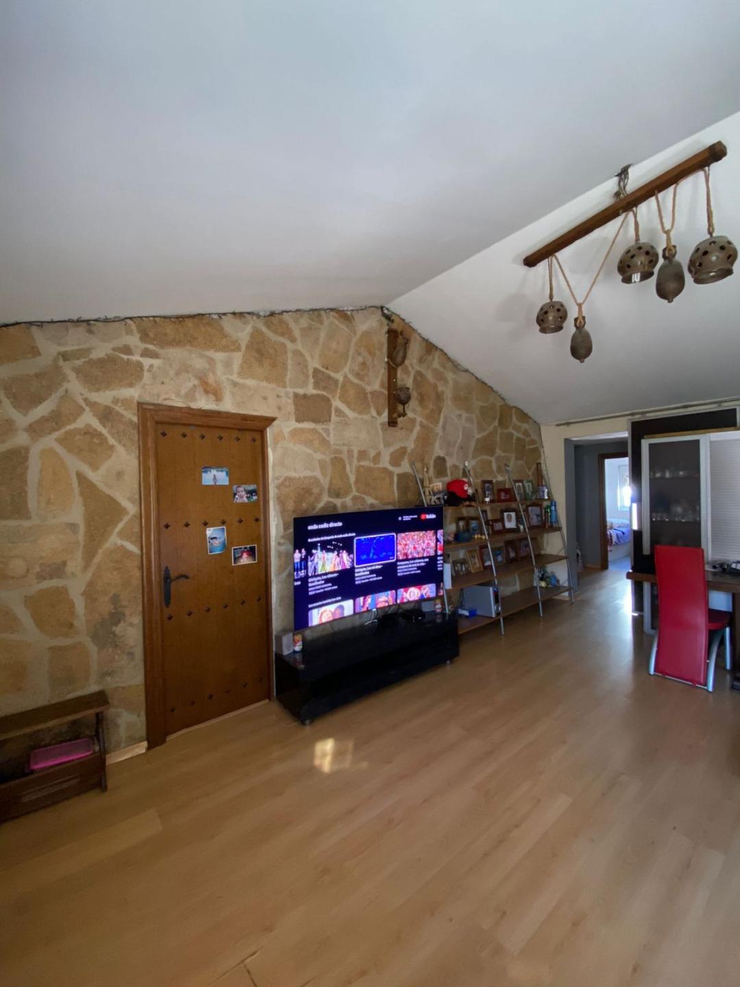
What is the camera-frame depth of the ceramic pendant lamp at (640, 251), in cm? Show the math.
Edge pixels: (637, 209), (618, 274)
Physical span parallel to the image plane: about 31.2 cm
Apparent span = sqrt((637 - 618)^2 + (274 - 209)^2) = 68 px
Focal length: about 410 px
Depth = focal length * physical span / apparent span = 410 * 31.2 / 68 = 188.1 cm
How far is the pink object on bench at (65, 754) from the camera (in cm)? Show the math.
Edge pixels: (28, 762), (95, 745)
Physical span parallel to the image plane: about 33.1 cm
Apparent span = sqrt((95 - 28)^2 + (762 - 745)^2) = 69 px
Depth = focal length * physical span / apparent span = 410 * 33.1 / 69 = 196.7 cm
